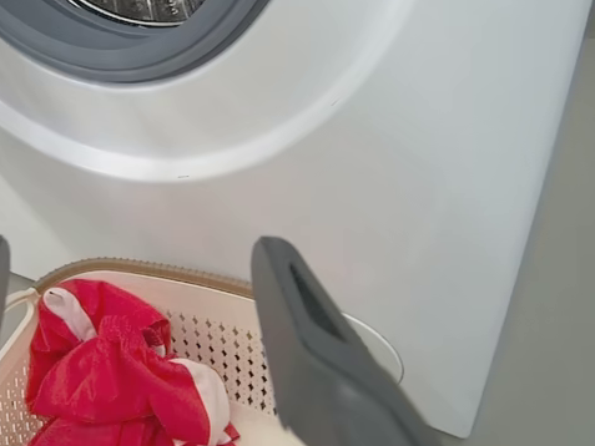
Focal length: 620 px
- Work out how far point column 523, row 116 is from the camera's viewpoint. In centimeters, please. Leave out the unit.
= 34.4
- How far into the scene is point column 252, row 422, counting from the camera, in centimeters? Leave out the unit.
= 55.1
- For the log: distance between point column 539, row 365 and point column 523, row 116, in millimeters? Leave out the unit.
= 343
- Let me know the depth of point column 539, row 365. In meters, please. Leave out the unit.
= 0.624
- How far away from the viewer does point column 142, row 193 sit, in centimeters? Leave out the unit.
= 48.6
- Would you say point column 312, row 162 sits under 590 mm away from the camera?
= Yep
